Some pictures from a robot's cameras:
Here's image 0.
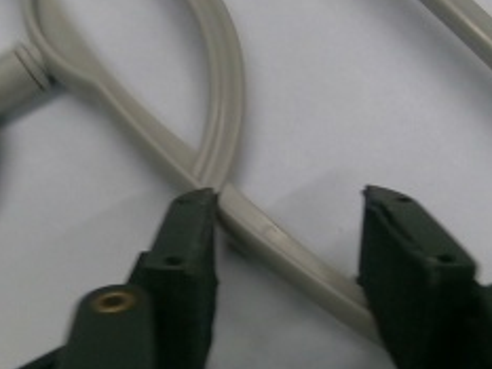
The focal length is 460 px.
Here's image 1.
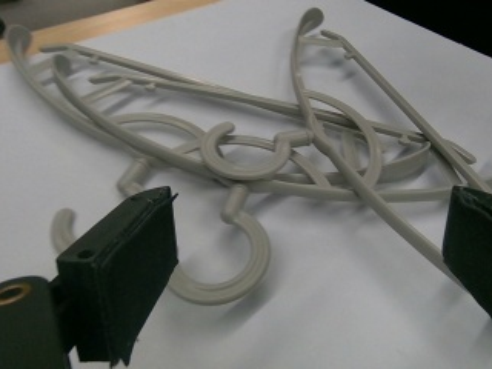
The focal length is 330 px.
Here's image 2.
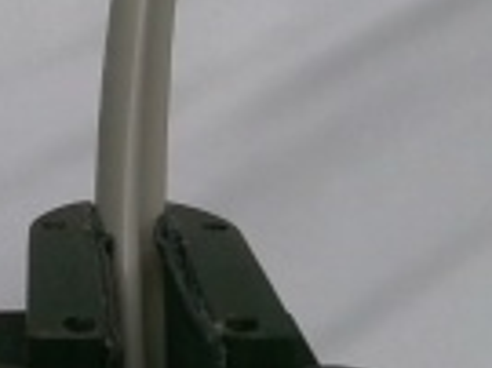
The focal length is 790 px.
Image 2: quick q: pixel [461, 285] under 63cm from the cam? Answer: yep
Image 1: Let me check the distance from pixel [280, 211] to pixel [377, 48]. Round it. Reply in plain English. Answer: approx 28cm
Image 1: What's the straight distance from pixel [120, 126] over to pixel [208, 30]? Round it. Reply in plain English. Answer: About 21cm.
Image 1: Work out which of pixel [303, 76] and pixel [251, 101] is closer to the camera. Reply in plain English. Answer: Pixel [251, 101], it seems.
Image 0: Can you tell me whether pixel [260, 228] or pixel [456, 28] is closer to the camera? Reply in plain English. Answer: Should be pixel [260, 228].
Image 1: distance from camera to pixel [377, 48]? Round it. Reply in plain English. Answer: Looks like 39cm.
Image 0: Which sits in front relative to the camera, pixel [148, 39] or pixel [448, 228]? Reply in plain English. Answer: Pixel [448, 228].
